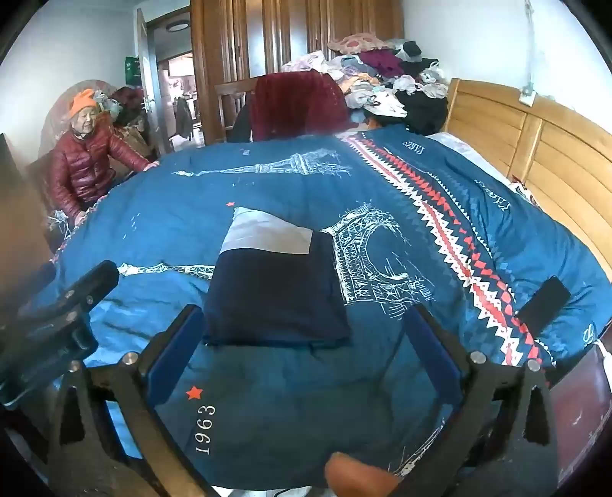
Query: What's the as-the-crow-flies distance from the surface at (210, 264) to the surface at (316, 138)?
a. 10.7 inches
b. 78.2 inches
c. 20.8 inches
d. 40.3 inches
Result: d. 40.3 inches
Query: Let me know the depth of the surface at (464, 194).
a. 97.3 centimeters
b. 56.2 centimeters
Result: b. 56.2 centimeters
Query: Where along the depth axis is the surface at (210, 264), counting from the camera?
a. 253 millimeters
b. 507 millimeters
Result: b. 507 millimeters
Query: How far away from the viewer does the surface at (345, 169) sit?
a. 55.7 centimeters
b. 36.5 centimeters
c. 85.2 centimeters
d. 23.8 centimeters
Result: c. 85.2 centimeters
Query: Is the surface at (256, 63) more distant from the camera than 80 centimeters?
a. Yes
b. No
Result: a. Yes
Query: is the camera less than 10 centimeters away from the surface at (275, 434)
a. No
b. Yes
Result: a. No
